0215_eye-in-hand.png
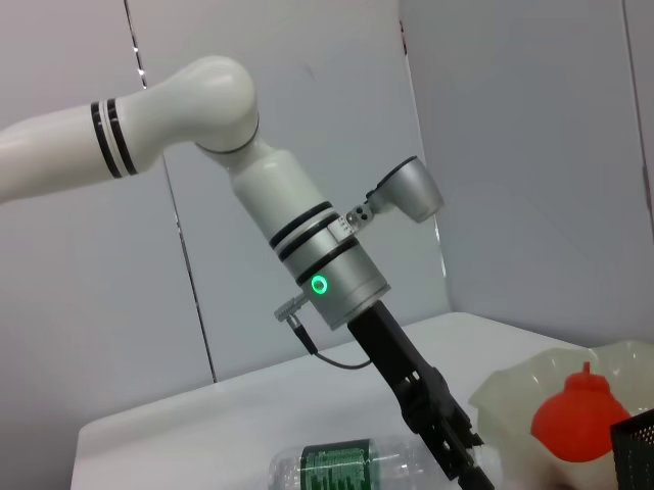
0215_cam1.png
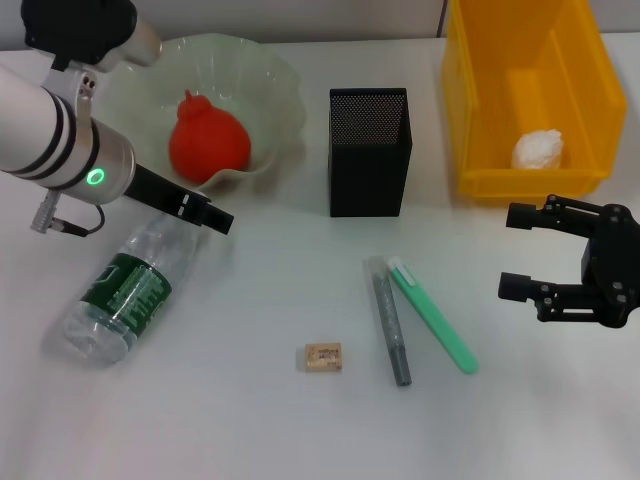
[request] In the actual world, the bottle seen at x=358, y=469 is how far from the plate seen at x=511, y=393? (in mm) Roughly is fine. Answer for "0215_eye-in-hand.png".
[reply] 177 millimetres
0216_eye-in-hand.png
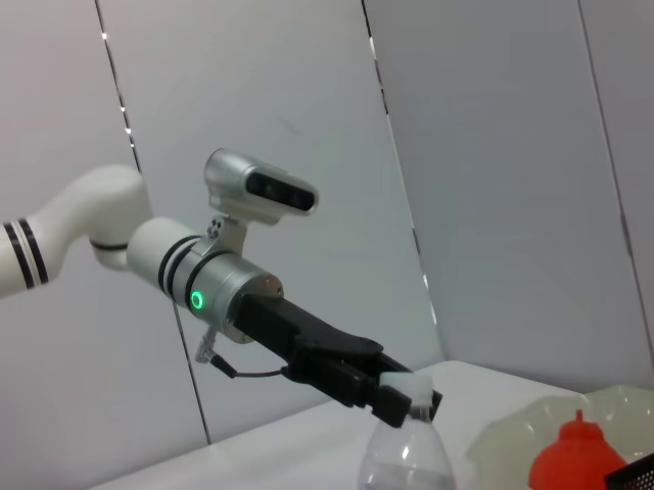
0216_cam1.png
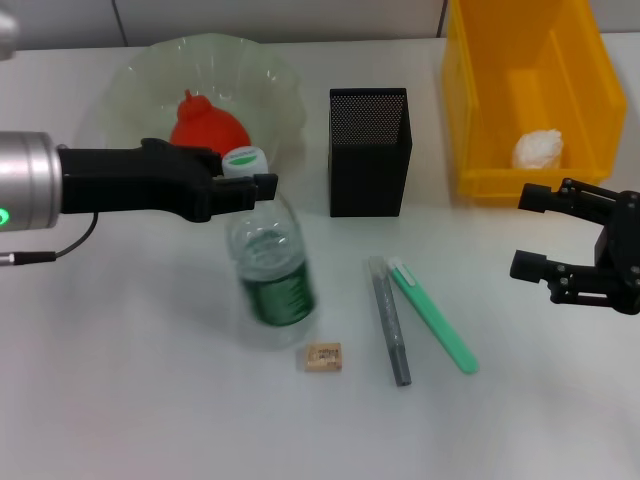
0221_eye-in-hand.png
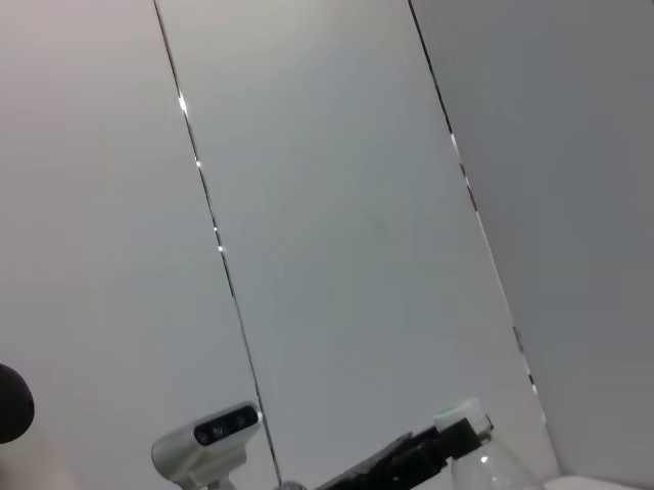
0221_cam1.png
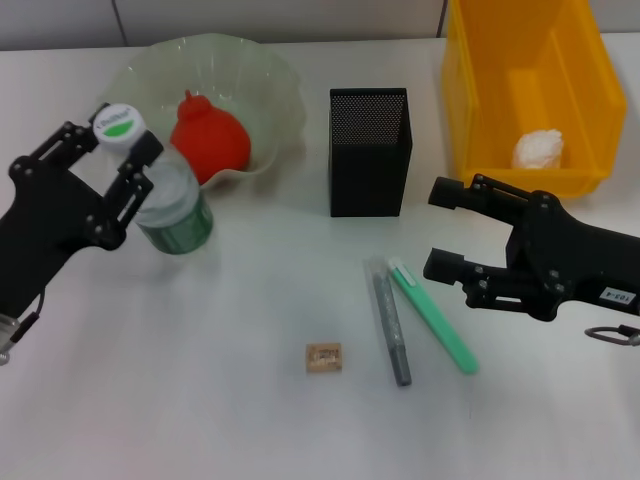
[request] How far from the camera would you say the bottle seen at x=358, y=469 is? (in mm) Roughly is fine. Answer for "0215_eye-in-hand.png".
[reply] 462 millimetres
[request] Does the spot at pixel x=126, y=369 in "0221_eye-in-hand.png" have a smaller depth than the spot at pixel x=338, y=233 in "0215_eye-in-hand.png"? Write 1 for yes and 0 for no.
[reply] 0
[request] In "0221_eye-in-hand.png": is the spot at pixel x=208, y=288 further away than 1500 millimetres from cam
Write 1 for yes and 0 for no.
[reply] 0
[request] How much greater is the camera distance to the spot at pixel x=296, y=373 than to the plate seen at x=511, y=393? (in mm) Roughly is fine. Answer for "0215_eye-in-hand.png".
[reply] 317 millimetres
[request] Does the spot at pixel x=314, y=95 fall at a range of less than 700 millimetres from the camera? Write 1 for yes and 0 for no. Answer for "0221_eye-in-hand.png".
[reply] 0
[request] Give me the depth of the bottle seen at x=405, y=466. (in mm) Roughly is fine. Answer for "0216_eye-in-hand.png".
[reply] 443 millimetres
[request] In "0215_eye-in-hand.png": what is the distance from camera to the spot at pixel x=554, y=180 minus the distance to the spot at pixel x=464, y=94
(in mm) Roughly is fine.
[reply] -120 millimetres
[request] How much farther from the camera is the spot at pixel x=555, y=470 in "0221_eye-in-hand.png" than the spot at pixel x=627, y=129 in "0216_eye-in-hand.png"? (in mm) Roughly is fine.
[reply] 305 millimetres
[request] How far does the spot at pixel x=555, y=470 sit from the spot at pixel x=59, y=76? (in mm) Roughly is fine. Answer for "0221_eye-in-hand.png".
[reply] 901 millimetres
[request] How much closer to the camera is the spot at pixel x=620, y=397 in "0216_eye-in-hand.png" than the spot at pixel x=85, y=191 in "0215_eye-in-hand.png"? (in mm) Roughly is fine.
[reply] 245 millimetres
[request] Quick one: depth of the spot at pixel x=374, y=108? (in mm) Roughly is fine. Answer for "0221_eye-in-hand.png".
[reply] 956 millimetres
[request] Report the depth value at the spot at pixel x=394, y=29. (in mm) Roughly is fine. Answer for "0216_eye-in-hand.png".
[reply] 936 millimetres
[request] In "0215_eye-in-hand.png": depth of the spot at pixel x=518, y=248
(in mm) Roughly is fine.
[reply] 844 millimetres
